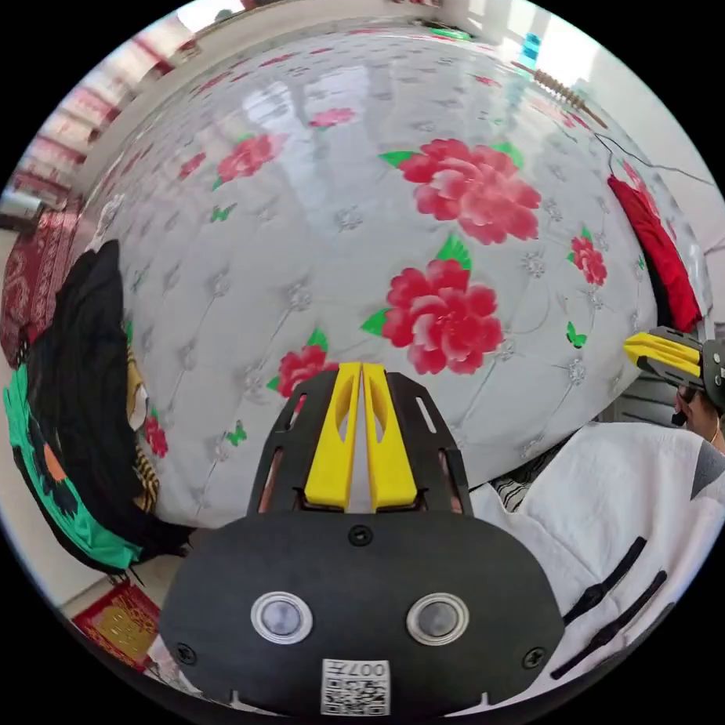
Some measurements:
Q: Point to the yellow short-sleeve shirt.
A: Not in this picture.
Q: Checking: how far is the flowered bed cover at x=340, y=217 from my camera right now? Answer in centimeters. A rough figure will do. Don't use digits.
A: Twenty-two centimetres.
